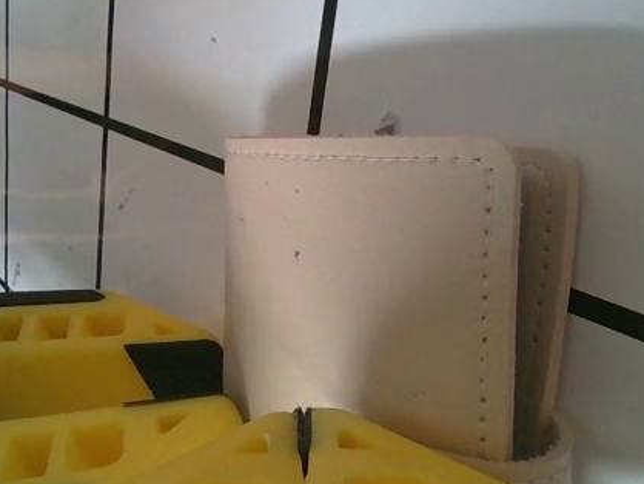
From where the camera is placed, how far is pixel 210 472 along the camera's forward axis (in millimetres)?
72

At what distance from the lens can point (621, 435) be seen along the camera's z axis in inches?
3.77

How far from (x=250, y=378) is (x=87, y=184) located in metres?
0.128

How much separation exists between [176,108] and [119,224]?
2.10 inches

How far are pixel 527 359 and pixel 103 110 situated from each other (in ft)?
0.532

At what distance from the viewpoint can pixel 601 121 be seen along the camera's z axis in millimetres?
92

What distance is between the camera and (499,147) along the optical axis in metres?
0.080

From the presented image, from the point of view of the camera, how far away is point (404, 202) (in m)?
0.090

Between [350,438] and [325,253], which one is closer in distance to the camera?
[350,438]

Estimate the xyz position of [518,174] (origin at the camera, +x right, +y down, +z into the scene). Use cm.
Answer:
(2.5, -0.9, 8.0)

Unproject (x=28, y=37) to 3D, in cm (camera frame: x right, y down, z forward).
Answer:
(-12.3, -8.5, 24.5)

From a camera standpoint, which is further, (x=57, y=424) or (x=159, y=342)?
(x=159, y=342)

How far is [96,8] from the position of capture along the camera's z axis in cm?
20.0

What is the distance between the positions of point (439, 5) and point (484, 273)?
0.173ft

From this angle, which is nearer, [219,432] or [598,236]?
[598,236]

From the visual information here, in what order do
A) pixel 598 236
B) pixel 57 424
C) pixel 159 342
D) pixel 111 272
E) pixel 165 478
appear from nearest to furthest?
pixel 165 478
pixel 598 236
pixel 57 424
pixel 159 342
pixel 111 272

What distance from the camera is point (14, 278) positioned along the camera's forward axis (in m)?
0.287

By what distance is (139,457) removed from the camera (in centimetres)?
11.1

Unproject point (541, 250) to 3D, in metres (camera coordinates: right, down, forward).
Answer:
(0.034, 0.001, 0.096)

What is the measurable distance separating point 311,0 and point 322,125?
2.7cm

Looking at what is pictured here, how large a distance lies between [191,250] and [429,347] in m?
0.100

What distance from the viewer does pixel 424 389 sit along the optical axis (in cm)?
9.2

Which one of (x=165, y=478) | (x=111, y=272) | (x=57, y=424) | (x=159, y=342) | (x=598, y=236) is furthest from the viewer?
(x=111, y=272)
